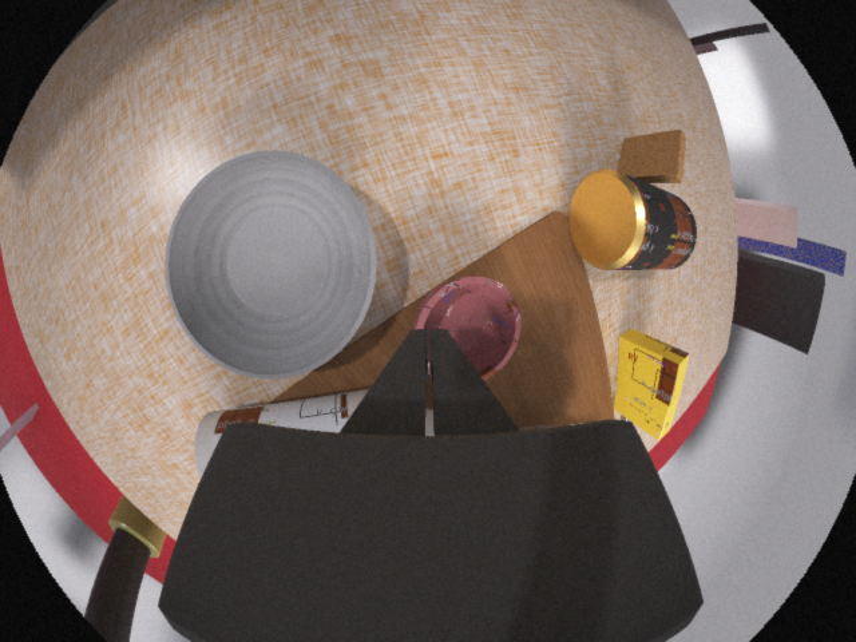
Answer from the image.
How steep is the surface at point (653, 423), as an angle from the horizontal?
about 90 degrees

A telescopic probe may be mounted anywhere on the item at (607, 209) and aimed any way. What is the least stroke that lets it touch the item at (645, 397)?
about 7.5 cm

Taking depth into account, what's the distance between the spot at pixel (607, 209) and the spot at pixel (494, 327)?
about 11.7 cm

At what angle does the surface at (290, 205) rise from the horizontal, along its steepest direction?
about 33 degrees

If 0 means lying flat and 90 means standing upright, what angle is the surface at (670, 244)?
about 20 degrees

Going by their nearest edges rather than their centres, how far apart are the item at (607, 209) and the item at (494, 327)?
about 7.3 cm

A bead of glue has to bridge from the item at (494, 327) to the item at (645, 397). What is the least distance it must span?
about 16.5 cm

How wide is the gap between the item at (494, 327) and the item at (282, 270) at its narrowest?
about 2.8 cm

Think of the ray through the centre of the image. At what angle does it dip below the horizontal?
about 67 degrees

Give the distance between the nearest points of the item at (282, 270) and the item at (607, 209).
about 15.2 cm

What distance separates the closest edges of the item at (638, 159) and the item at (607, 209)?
about 0.4 cm

